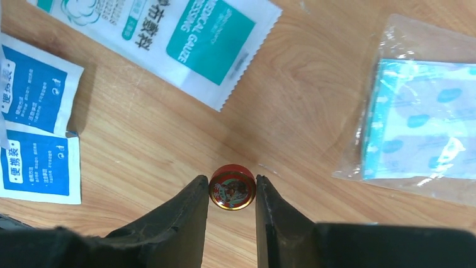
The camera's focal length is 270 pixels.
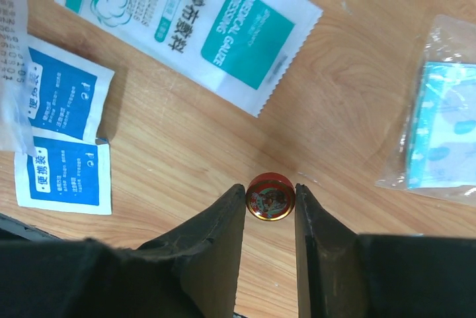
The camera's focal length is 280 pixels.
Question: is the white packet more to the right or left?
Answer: Left.

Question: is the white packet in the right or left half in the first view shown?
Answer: Left.

